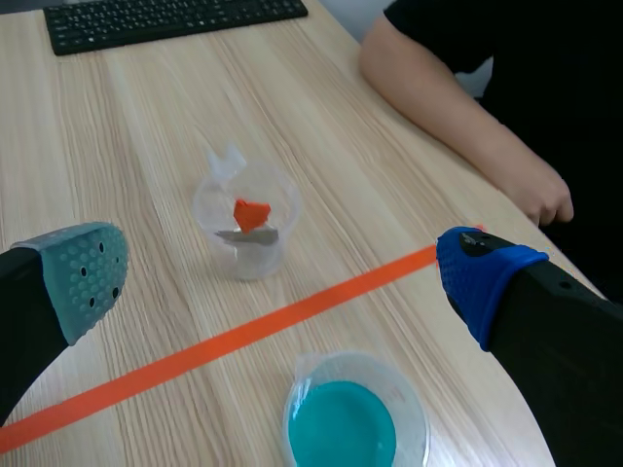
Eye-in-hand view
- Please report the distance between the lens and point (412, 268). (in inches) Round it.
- Maybe 16 inches.
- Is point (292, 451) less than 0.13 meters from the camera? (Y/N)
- N
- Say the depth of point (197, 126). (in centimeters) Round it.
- Roughly 50 centimeters from the viewpoint.
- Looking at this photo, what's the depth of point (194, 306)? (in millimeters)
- 363 millimeters or so.
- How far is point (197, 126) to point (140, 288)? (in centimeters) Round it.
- 23 centimeters or so.
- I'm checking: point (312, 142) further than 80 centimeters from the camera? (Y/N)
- N
